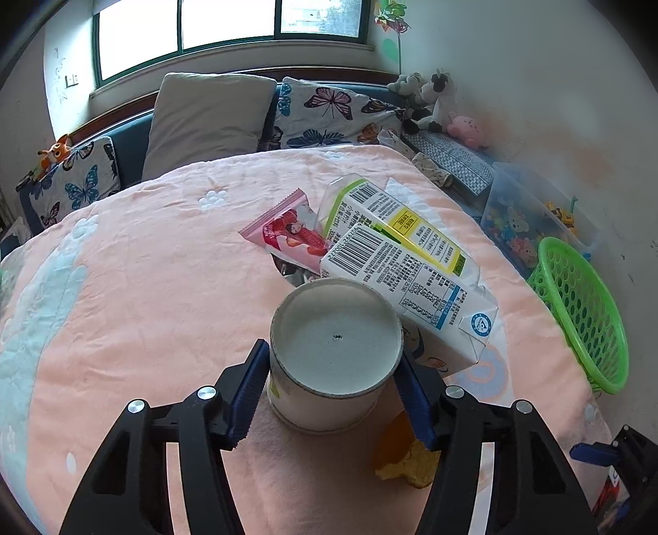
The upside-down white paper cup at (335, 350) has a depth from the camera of 0.093 meters.
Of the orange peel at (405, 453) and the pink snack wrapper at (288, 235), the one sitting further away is the pink snack wrapper.
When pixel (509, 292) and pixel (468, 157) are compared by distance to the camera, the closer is pixel (509, 292).
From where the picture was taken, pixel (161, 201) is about 0.297 meters away.
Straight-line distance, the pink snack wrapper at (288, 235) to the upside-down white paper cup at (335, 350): 0.146 meters.
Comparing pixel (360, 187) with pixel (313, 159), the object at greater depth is pixel (313, 159).
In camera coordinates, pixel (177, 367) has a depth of 0.158 meters.
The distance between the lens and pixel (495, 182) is 0.680 meters.
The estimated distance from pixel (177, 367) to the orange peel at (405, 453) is 0.165 meters.
